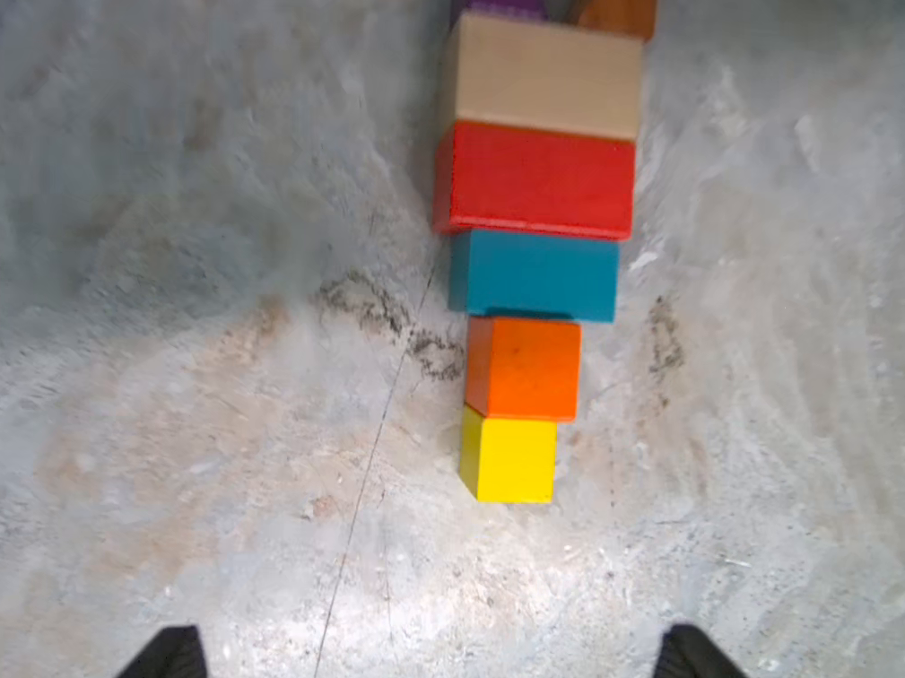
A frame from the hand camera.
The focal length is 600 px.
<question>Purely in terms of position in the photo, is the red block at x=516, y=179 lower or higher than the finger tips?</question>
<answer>higher</answer>
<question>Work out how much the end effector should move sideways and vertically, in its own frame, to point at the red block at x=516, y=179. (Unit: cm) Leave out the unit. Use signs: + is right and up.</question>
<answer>2.8, 3.9</answer>
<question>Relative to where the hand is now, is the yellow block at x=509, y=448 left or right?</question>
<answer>right</answer>
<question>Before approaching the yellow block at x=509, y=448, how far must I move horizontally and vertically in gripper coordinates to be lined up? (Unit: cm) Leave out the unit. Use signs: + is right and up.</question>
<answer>2.7, -3.3</answer>
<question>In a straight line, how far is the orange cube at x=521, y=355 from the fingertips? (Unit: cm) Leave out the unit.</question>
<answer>10.2</answer>
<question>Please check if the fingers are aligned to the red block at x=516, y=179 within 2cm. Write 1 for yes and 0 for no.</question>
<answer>0</answer>
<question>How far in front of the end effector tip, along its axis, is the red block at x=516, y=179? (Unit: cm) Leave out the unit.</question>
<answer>11.7</answer>
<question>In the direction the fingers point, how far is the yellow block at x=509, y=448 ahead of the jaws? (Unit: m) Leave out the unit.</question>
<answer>0.088</answer>
